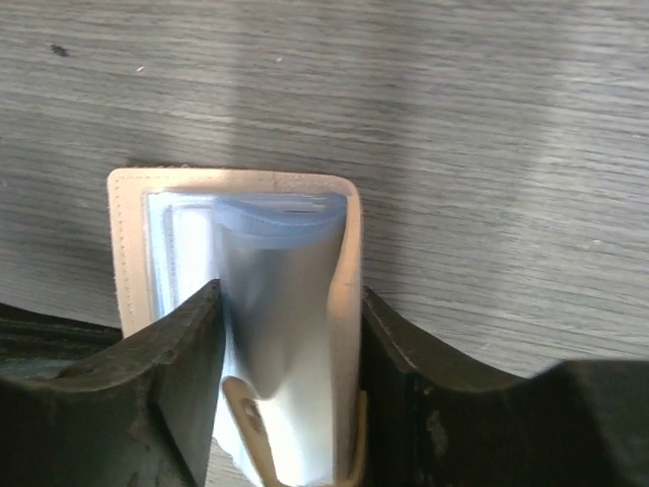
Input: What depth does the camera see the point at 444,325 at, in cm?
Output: I'd estimate 15.8 cm.
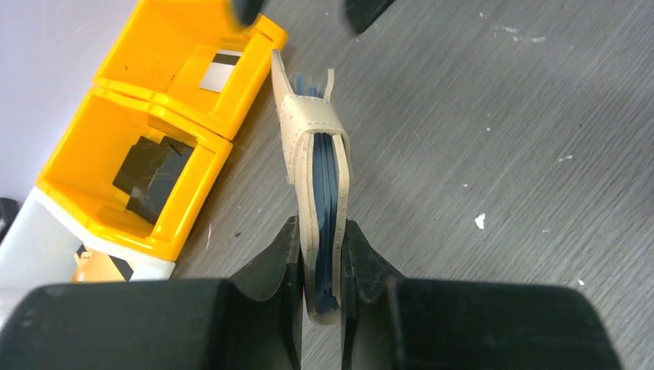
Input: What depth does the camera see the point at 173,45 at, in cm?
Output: I'd estimate 39.7 cm.
